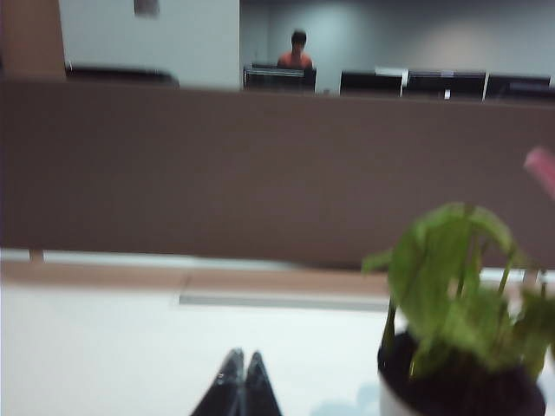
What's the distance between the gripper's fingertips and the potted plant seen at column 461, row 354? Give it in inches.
Roughly 11.2 in
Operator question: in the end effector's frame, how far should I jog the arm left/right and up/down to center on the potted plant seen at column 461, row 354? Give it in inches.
Right 6.0 in, down 7.1 in
